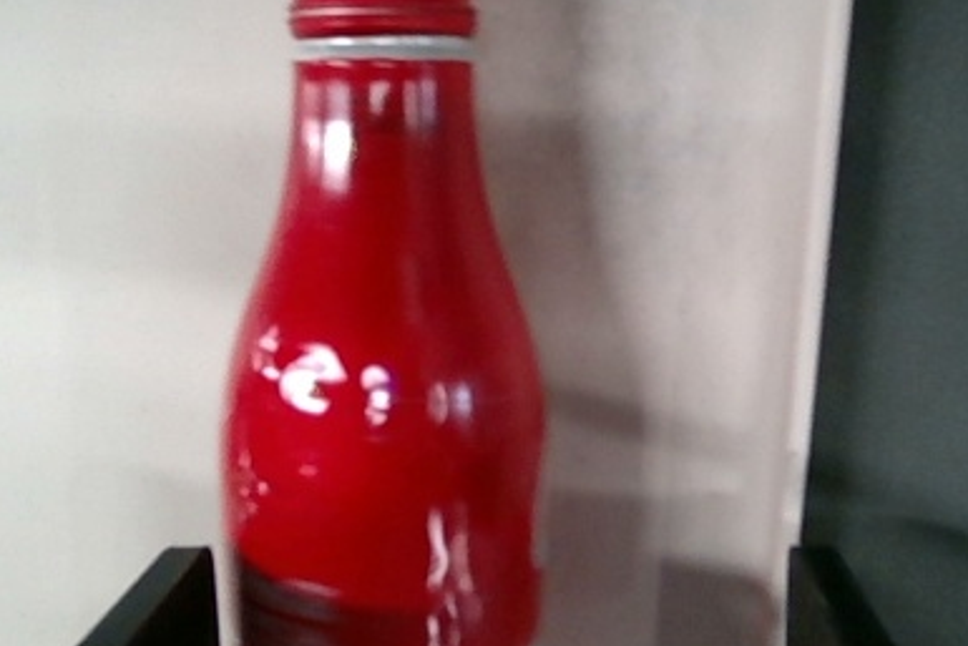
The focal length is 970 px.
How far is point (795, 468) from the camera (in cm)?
17.3
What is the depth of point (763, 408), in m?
0.175
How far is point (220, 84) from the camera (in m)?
0.202
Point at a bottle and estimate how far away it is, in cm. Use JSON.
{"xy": [380, 438], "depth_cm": 13.8}
